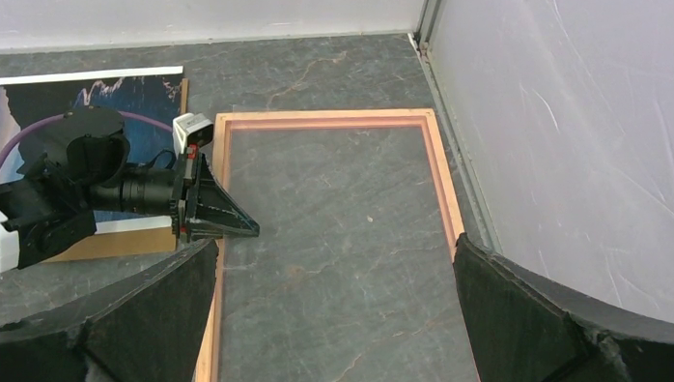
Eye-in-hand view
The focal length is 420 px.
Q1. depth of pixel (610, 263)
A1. The depth is 400mm.

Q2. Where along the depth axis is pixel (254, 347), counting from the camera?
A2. Pixel (254, 347) sits about 480mm away.

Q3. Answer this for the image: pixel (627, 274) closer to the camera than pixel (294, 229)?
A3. Yes.

